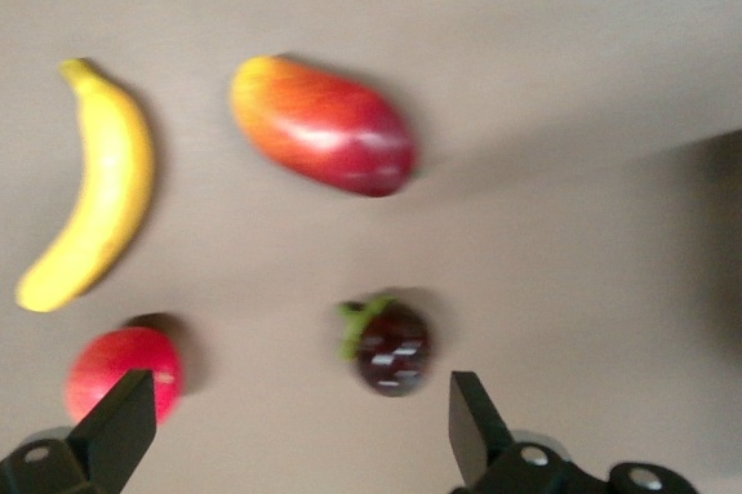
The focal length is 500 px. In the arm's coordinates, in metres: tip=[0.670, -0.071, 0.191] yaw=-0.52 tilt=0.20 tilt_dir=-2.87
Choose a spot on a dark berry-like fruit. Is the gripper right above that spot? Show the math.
Dark berry-like fruit: pixel (387, 346)
Going straight down, the gripper lands at: (356, 233)
Error right in the picture ≈ 0.024 m
Error up in the picture ≈ -0.060 m
Picture right, in the arm's axes = (cos(yaw), sin(yaw)) = (cos(-0.52), sin(-0.52)) = (0.868, -0.497)
Picture up, in the arm's axes = (-sin(yaw), cos(yaw)) = (0.497, 0.868)
Move = error right · picture right + error up · picture up = 0.024 · (0.868, -0.497) + (-0.060) · (0.497, 0.868) = (-0.009, -0.064) m
Goal = tip + move = (0.670, -0.071) + (-0.009, -0.064) = (0.661, -0.135) m
Distance to move = √((-0.009)² + (-0.064)²) = 0.065 m
Lined up (within 0.02 m)? 0.065 ≥ 0.02, so no
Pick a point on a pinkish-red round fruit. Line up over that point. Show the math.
Pinkish-red round fruit: pixel (120, 348)
Going straight down, the gripper lands at: (356, 233)
Error right in the picture ≈ -0.162 m
Error up in the picture ≈ -0.074 m
Picture right, in the arm's axes = (cos(yaw), sin(yaw)) = (cos(-0.52), sin(-0.52)) = (0.868, -0.497)
Picture up, in the arm's axes = (-sin(yaw), cos(yaw)) = (0.497, 0.868)
Move = error right · picture right + error up · picture up = -0.162 · (0.868, -0.497) + (-0.074) · (0.497, 0.868) = (-0.177, 0.016) m
Goal = tip + move = (0.670, -0.071) + (-0.177, 0.016) = (0.493, -0.055) m
Distance to move = √((-0.177)² + 0.016²) = 0.178 m
Lined up already (within 0.02 m)? 0.178 ≥ 0.02, so no
